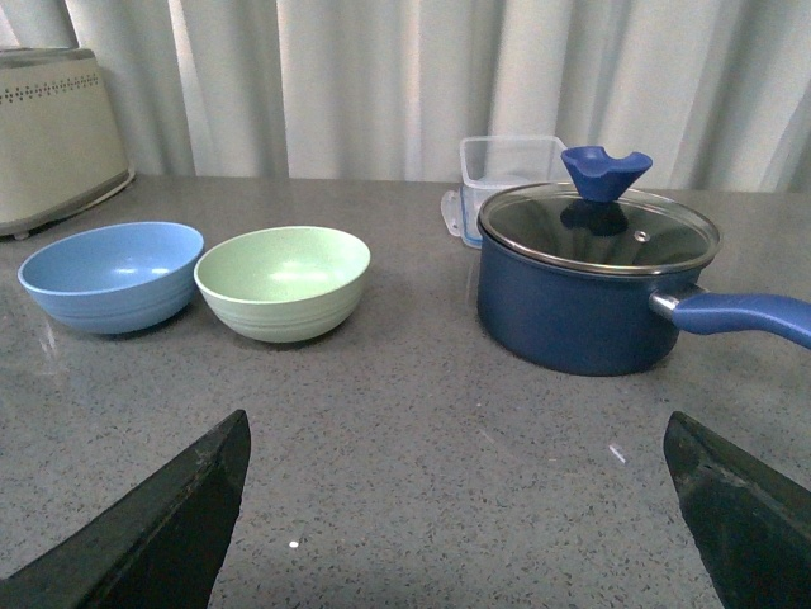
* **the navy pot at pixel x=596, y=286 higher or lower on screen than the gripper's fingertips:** higher
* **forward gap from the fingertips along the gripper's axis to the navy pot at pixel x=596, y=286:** 0.206 m
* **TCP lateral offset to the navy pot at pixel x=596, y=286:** 0.110 m to the right
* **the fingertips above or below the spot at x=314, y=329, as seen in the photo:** below
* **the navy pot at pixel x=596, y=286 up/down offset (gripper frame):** 0.075 m down
